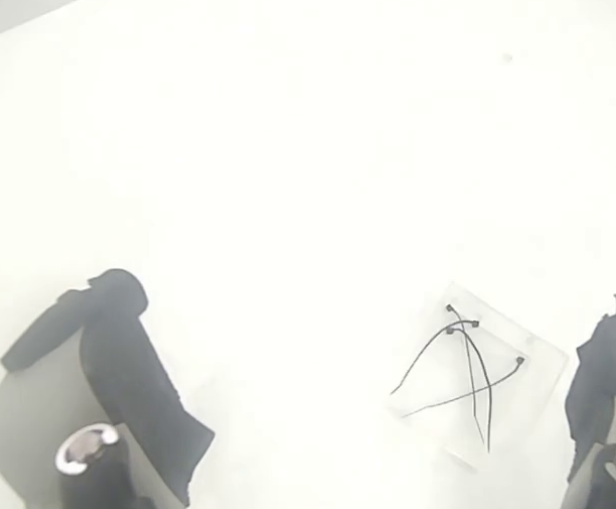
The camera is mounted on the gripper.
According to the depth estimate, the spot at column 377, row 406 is 29.1cm from the camera.
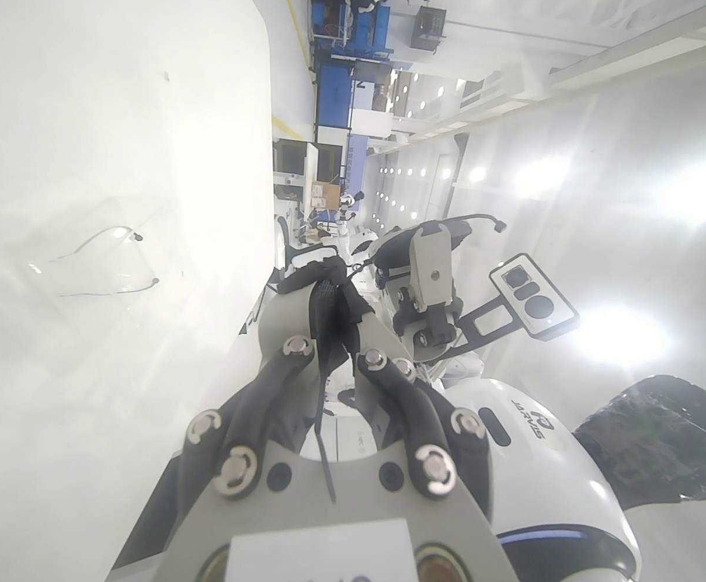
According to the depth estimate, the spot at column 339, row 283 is 12.8cm from the camera.
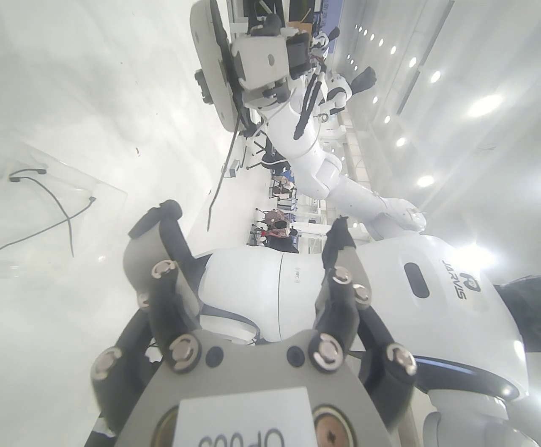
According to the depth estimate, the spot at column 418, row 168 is 419.1cm from the camera.
